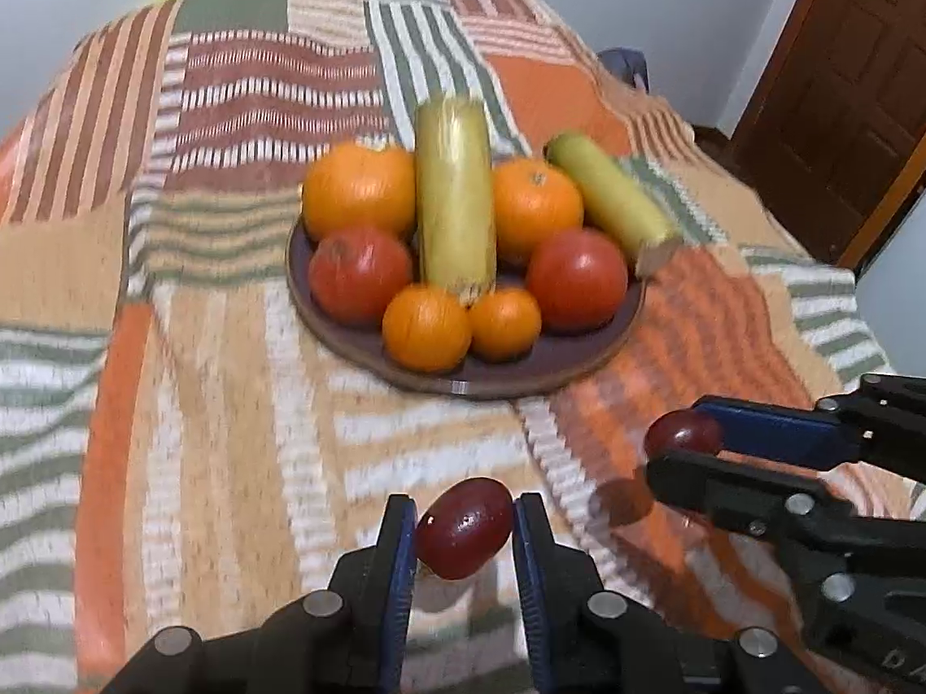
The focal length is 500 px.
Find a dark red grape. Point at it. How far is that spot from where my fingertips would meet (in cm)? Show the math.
Where the fingertips would meet: pixel (467, 512), depth ~ 13.1 cm
Dark red grape: pixel (465, 527), depth ~ 11.1 cm
Ahead = object depth - fingertip depth = 11.1 - 13.1 = -2.0 cm
Right of the fingertips ~ -0.1 cm
Down from the fingertips ~ -0.2 cm
Straight-line distance = sqrt(ahead**2 + right**2 + down**2) = sqrt((-2.0)**2 + (-0.1)**2 + (-0.2)**2) = 2.0 cm
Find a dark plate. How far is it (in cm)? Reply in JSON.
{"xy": [559, 359], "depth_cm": 22.8}
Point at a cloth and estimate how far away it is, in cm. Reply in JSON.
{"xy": [89, 435], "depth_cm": 16.9}
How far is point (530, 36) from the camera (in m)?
0.470
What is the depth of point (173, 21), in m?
0.303
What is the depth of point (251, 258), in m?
0.253
